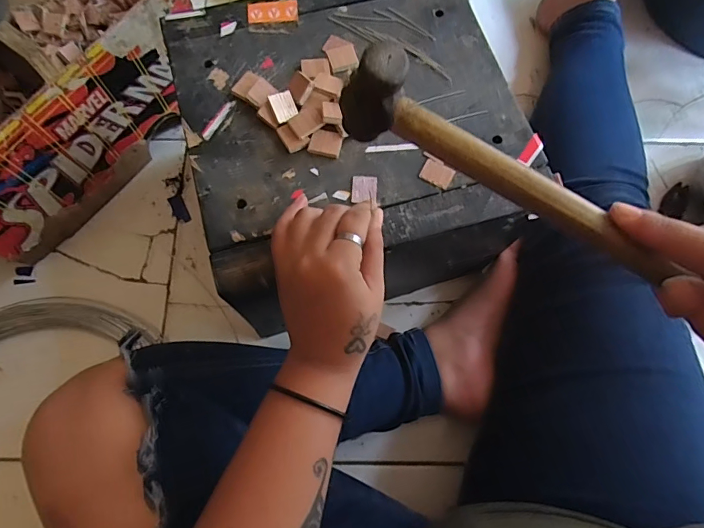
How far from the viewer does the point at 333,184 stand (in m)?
0.355

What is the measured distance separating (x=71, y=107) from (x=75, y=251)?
0.620ft

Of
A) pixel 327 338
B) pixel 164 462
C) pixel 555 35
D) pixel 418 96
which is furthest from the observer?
pixel 555 35

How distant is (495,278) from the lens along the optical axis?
48.2 centimetres

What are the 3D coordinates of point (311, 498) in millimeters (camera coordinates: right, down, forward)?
(-24, 139, 263)

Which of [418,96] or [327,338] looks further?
[418,96]

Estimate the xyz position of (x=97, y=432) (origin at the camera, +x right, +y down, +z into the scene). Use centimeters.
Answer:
(-19.4, 12.8, 33.3)

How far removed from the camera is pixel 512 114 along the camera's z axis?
0.380 meters

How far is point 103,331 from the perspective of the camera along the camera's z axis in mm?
510

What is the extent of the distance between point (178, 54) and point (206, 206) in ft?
0.506

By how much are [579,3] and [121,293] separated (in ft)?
2.299

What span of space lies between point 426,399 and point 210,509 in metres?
0.247

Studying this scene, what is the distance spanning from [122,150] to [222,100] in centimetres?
23.5

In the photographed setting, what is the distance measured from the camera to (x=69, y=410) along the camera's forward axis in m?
0.349

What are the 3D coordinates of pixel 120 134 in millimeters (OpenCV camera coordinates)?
(-276, -155, 522)

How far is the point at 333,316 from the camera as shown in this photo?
11.17 inches

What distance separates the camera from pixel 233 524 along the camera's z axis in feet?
0.810

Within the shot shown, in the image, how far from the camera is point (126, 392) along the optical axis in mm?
354

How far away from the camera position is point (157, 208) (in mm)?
566

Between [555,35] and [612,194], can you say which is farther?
[555,35]

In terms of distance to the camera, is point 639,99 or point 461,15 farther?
point 639,99

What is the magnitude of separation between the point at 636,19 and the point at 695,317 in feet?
2.311

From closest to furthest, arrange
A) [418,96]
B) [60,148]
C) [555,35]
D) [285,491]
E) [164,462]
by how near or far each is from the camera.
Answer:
[285,491] < [164,462] < [418,96] < [60,148] < [555,35]
